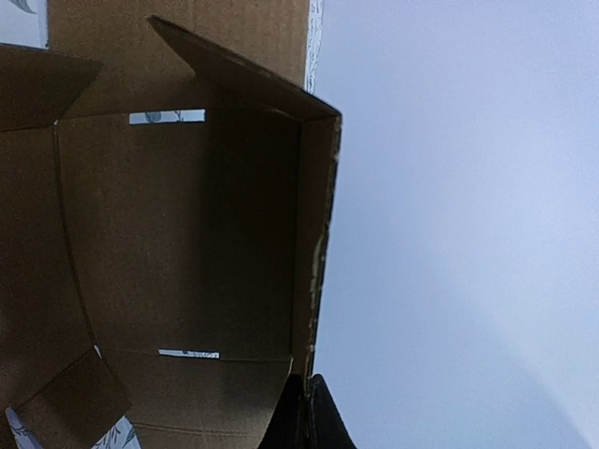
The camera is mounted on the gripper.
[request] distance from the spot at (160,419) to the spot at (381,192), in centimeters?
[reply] 45.1
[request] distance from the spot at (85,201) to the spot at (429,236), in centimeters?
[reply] 48.8
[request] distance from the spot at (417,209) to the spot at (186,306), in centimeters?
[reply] 44.6
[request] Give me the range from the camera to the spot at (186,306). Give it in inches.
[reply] 4.9
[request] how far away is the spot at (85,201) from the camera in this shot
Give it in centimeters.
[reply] 10.7
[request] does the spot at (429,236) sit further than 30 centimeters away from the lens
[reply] yep
